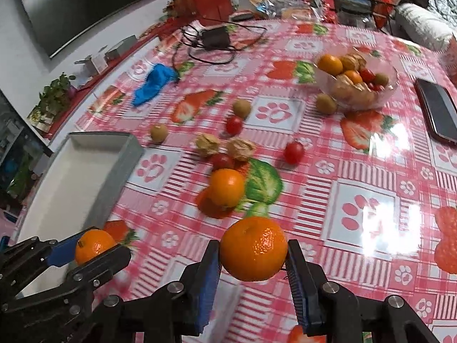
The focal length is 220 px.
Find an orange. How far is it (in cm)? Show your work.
Pixel: (254, 245)
Endpoints: (219, 248), (286, 248)
Size in pixels = 286 - 219 = 67 px
Actual size ≈ 3.5 cm
Depth = focal length × actual size / size in pixels = 220 × 3.5 / 67 = 11.5 cm
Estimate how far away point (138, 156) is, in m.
0.260
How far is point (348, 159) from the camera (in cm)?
22.2
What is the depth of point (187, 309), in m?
0.067
